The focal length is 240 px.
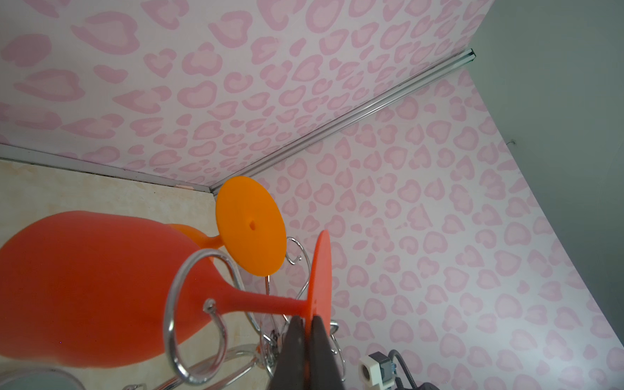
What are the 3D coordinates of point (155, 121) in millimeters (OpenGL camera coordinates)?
(-302, 132, -445)

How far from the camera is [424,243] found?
0.77m

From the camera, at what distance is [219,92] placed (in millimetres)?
454

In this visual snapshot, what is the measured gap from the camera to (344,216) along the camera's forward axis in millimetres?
808

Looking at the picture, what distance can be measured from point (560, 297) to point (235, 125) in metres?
1.01

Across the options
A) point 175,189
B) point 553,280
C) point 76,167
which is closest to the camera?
point 76,167

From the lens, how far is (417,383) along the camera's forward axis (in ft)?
2.41

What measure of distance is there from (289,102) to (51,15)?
42.0cm

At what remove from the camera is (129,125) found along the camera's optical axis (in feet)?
1.39

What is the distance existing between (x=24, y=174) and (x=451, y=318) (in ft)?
3.33

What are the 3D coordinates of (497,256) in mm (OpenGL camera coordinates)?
(559, -174, -734)

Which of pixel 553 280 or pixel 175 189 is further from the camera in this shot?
pixel 553 280

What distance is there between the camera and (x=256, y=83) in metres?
0.48

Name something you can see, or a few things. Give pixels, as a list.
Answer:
- red wine glass (85, 287)

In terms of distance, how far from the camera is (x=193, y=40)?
1.116 feet

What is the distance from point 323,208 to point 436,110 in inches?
18.66

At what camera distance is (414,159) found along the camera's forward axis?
78.5cm

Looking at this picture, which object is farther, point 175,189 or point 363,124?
point 363,124
